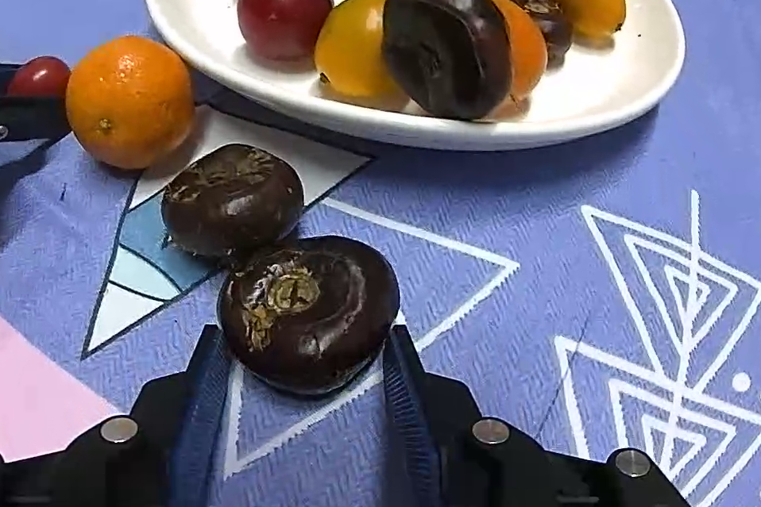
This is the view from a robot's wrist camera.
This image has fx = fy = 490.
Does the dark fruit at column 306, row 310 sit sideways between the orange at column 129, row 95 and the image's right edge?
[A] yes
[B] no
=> [A] yes
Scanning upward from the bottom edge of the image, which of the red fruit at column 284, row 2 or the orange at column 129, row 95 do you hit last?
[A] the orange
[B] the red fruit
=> [B] the red fruit
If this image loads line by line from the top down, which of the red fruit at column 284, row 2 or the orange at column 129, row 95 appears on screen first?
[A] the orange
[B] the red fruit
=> [B] the red fruit
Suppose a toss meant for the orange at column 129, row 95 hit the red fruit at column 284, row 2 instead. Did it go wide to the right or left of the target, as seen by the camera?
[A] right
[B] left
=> [A] right
